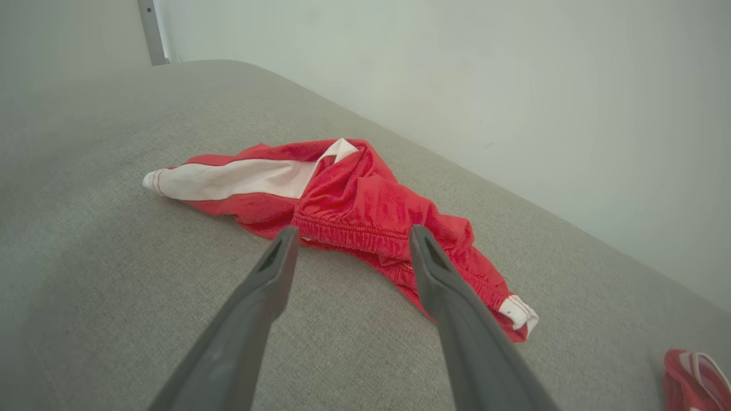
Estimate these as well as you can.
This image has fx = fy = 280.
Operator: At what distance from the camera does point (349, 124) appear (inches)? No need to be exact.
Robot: around 17 in
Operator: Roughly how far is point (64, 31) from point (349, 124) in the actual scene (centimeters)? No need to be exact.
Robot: around 82 cm
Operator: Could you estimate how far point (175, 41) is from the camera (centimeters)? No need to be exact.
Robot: around 89 cm
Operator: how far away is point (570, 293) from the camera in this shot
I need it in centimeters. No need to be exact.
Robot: around 26 cm
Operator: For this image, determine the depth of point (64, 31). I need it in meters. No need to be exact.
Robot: around 0.64 m
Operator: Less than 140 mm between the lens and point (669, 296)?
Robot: no
